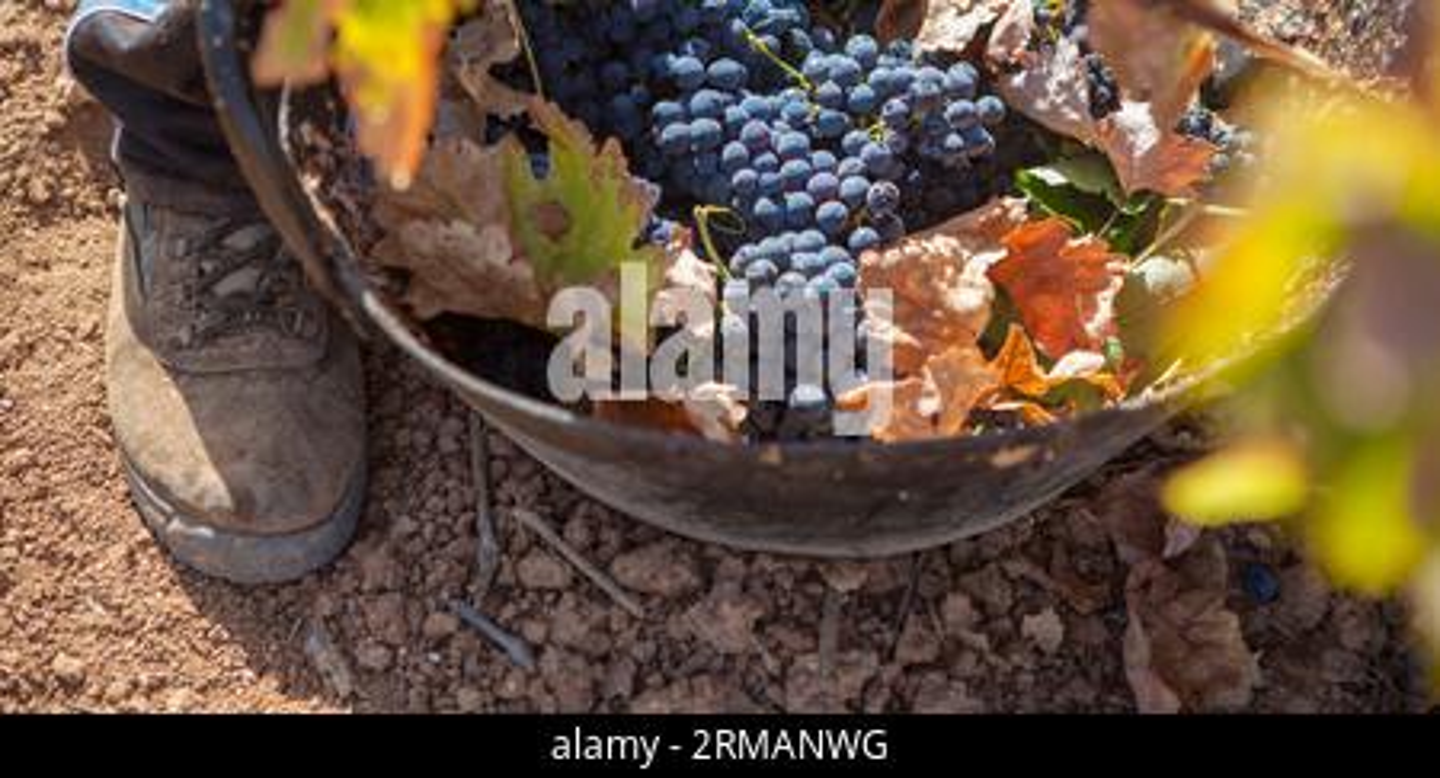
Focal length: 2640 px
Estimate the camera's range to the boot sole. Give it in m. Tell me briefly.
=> Looks like 1.144 metres.
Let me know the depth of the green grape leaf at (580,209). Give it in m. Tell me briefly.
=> Approximately 1.040 metres.
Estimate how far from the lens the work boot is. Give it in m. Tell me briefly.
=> 1.156 metres, roughly.
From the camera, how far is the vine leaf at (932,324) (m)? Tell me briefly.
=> 1.059 metres from the camera.
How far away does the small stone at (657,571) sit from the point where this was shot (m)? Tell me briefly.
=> 1.139 metres from the camera.
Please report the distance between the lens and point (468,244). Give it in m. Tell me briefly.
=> Maybe 1.016 metres.
